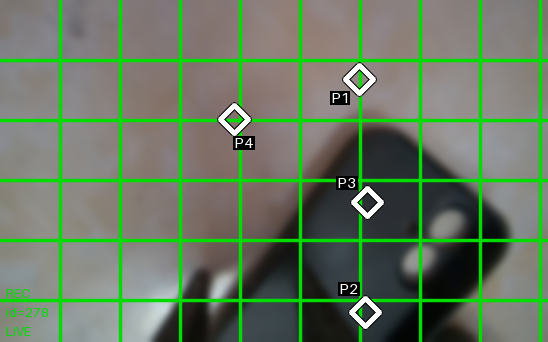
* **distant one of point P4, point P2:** point P2
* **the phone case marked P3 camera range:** 99 mm
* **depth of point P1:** 90 mm
